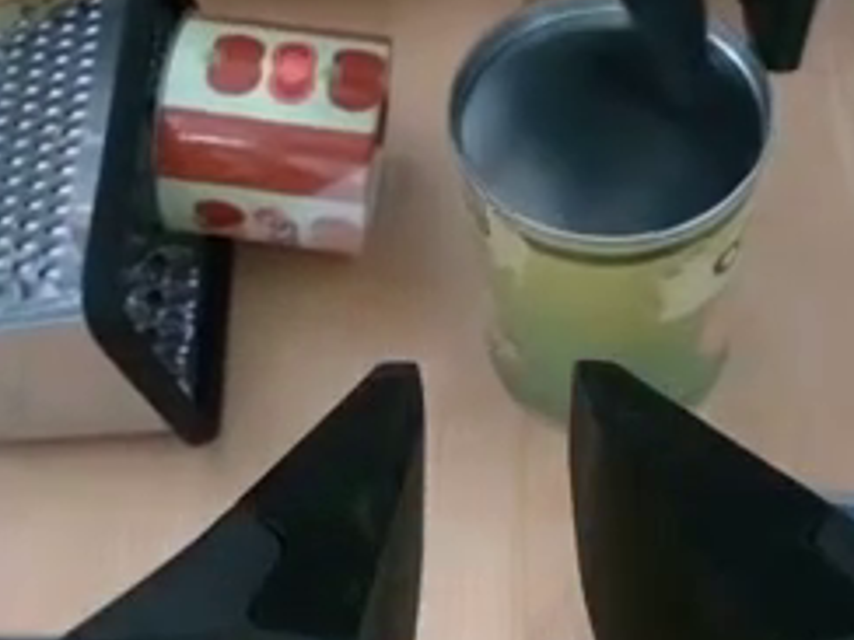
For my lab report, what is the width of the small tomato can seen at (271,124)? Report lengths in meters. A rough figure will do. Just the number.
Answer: 0.06
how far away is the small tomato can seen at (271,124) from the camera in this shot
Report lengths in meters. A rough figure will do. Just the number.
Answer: 0.30
